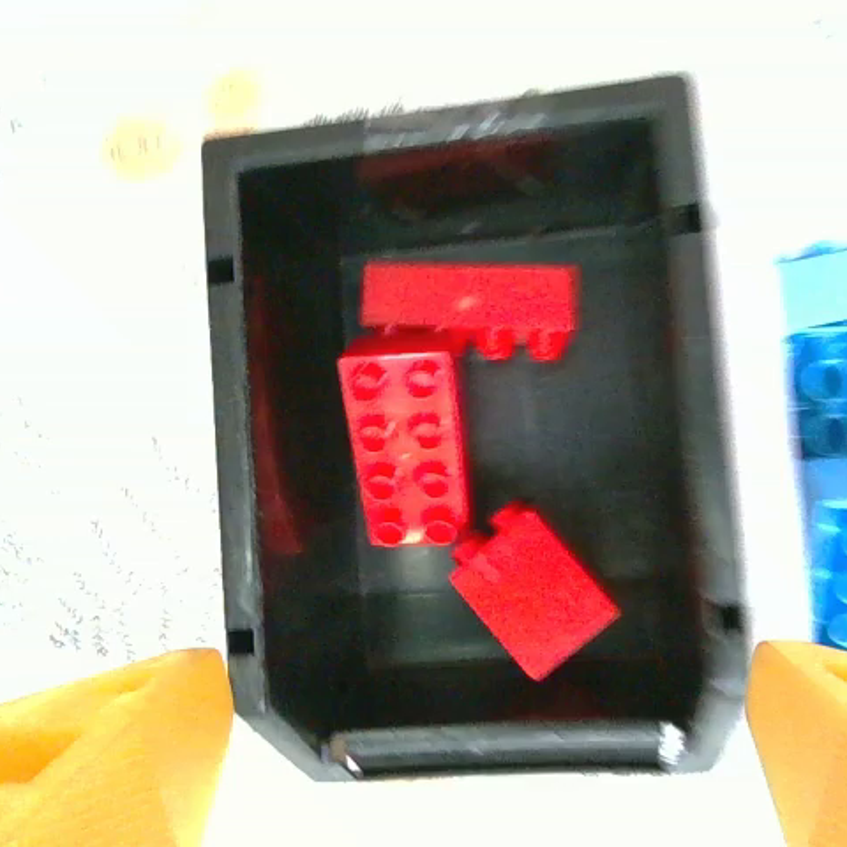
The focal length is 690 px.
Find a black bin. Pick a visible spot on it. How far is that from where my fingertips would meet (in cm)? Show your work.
Where the fingertips would meet: pixel (488, 676), depth ≈ 9.4 cm
Black bin: pixel (611, 406), depth ≈ 22.9 cm
Ahead = object depth - fingertip depth = 22.9 - 9.4 = 13.5 cm
Right of the fingertips ≈ 4.3 cm
Down from the fingertips ≈ -4.0 cm
Total distance = sqrt(ahead^2 + right^2 + down^2) = sqrt(13.5^2 + 4.3^2 + (-4.0)^2) = 14.7 cm
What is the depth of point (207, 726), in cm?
8.8
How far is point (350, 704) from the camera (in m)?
0.208
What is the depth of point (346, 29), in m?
0.250
